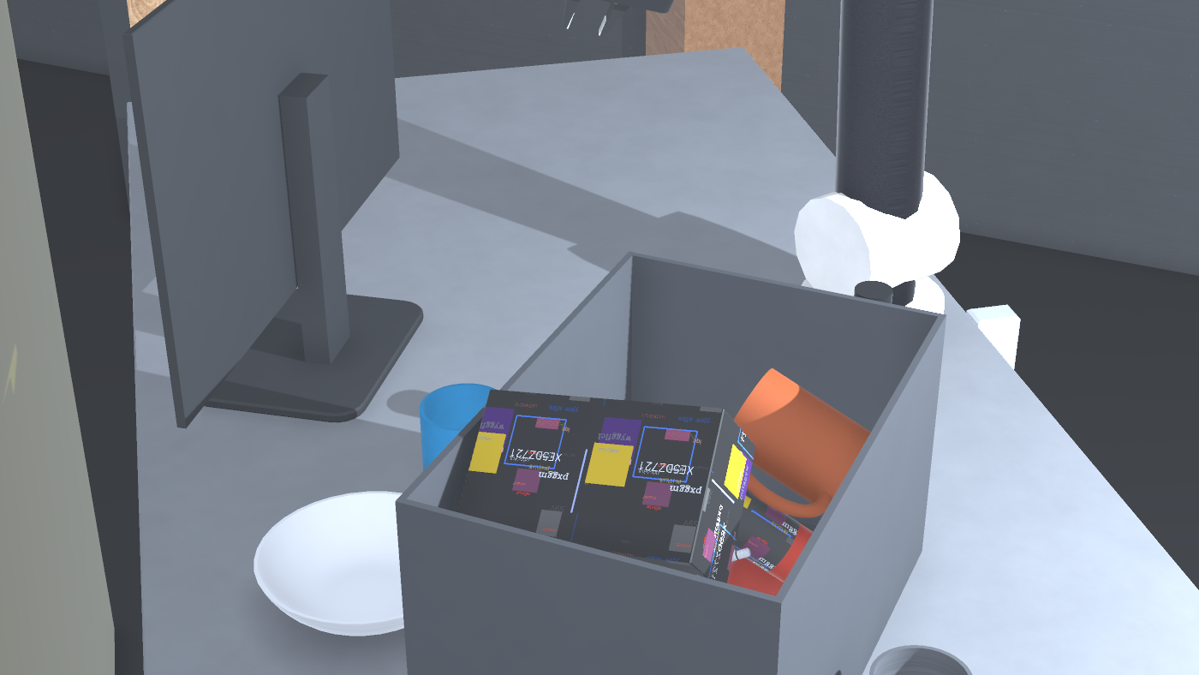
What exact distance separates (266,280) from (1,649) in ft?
1.26

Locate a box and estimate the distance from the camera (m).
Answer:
[614, 476], 1.181 m

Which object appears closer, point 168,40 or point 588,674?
point 588,674

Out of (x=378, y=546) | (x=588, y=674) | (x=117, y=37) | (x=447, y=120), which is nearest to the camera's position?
(x=588, y=674)

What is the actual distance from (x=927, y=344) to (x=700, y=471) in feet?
0.88

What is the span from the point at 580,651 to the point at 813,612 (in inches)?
5.90

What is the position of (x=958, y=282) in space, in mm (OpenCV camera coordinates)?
(713, -110, 3642)

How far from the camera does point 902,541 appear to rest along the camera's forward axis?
1402mm

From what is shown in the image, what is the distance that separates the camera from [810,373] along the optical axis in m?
1.45

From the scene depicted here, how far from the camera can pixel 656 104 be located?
2.30 meters

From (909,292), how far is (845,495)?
624mm

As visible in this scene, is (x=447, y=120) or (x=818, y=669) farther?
(x=447, y=120)

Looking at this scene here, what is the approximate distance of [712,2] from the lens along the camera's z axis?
3598 millimetres

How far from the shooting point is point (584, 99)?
7.600ft

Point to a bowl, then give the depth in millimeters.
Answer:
(337, 564), 1470 millimeters

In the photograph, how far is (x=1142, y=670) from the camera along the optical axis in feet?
4.47

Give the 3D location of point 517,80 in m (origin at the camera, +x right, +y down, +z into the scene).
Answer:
(-0.106, -0.331, 2.372)

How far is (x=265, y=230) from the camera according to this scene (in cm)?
161.0

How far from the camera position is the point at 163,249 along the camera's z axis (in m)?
1.41
